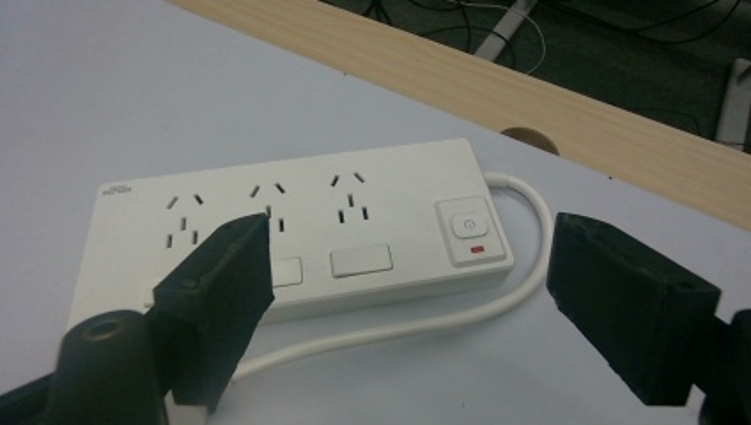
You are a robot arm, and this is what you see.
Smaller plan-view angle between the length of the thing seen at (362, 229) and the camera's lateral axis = 10 degrees
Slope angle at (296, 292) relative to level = 3 degrees
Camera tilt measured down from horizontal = 59 degrees
